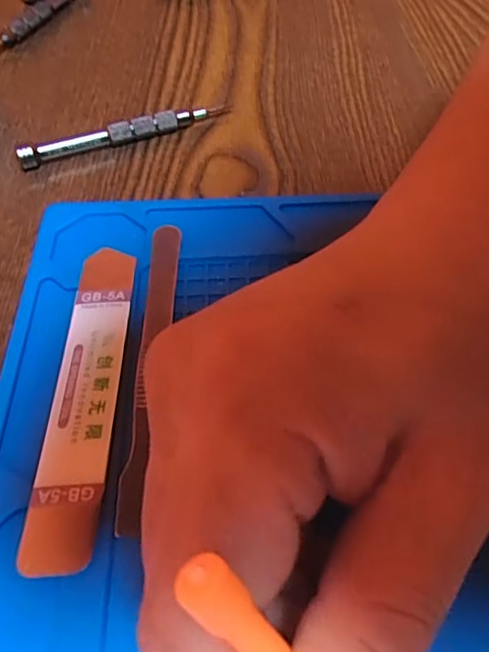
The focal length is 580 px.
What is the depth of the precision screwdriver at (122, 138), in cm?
28.0
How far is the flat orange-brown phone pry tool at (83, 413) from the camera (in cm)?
19.1
